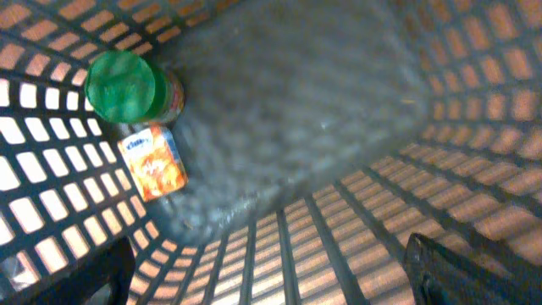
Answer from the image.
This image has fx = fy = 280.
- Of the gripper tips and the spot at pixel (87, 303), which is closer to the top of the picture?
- The gripper tips
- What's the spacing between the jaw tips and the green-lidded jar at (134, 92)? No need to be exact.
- About 21 centimeters
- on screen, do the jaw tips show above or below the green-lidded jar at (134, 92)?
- Below
